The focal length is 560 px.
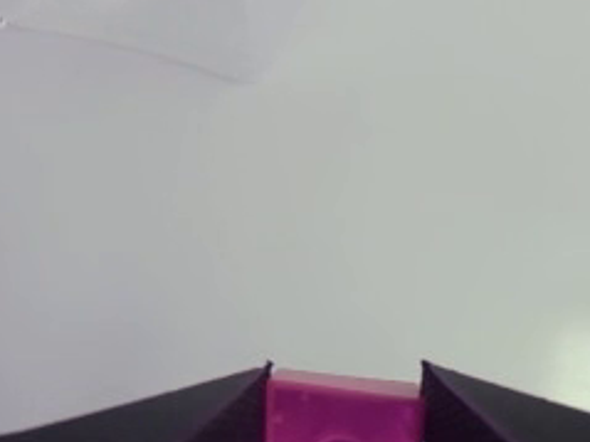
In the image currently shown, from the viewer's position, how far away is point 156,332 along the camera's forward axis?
0.307m

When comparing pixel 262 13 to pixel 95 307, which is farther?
pixel 95 307

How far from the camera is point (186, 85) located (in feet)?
1.156

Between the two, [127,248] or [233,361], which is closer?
[233,361]

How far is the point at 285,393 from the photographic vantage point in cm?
10.1

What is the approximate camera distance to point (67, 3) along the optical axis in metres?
0.320

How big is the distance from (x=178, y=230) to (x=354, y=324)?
0.375 feet

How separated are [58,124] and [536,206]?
31.1 centimetres

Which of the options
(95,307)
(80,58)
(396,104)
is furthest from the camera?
(80,58)

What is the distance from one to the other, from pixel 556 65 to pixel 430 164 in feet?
0.389

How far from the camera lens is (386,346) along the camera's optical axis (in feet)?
0.965

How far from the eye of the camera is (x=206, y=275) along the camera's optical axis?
31.4 centimetres

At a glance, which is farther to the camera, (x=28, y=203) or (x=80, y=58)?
(x=80, y=58)

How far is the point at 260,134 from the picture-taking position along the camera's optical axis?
33.7cm

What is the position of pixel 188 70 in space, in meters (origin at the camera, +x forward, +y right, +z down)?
(0.355, -0.071, -0.098)

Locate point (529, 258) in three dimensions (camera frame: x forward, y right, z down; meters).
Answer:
(0.301, 0.134, 0.021)

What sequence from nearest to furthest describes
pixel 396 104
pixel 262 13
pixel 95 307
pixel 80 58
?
pixel 262 13
pixel 95 307
pixel 396 104
pixel 80 58

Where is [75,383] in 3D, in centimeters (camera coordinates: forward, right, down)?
(30.2, -13.0, 9.4)

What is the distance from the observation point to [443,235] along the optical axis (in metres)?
0.309

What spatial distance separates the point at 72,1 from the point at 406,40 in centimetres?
21.6

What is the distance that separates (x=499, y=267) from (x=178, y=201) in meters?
0.190

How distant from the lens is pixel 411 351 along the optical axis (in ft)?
0.958

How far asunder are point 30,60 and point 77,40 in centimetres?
4.0
